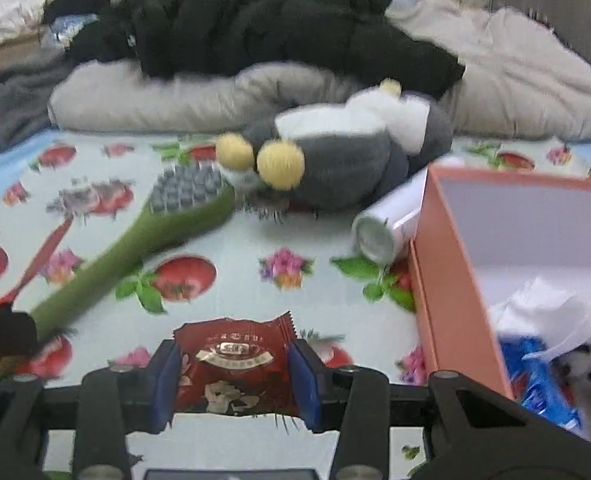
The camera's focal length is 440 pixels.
Q: How far away does the dark-red sachet at <237, 373> sit from the point where this was shot? Use millimetres.
A: approximately 144 mm
Q: the camera and the pink box at <450, 269> less than 100 mm apart? (yes/no)
A: no
Q: is the surface at <167, 374> closer than 200 mm to the camera
(yes/no)
A: yes
Q: Which is nearest the camera out of the surface at <340, 406> and the surface at <15, 120>?
A: the surface at <340, 406>
Q: The surface at <365, 34>: how much farther than the surface at <47, 305>? Use millimetres.
A: approximately 258 mm
Q: Is the surface at <127, 198> nearer to the point the photo was taken from than the surface at <435, 360>? (yes/no)
A: no
Q: The pink box at <450, 269> from the dark-red sachet at <237, 373>, distance? Use millimetres.
A: approximately 226 mm
